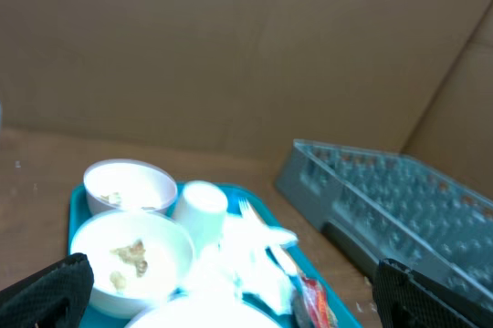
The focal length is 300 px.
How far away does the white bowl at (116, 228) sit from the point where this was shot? roughly 32.7 cm
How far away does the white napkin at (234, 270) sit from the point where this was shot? roughly 35.6 cm
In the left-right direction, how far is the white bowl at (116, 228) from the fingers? 12.9 cm to the left
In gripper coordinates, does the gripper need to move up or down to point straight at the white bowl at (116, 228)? down
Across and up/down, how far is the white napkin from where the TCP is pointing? 0.1 cm to the right; 19.9 cm down
